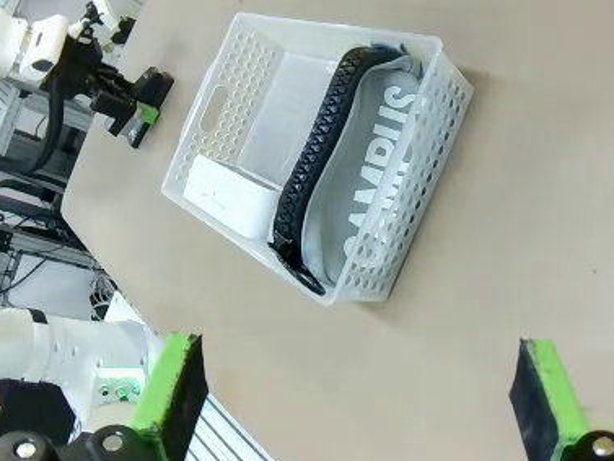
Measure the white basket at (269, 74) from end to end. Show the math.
Real size ≈ 21.4 cm
Opposite edges: (264, 263), (364, 28)
Apparent size = sqrt((364 - 264)^2 + (263 - 28)^2) = 255 px
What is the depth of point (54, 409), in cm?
188.8
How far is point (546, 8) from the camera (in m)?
0.450
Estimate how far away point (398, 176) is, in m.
0.437
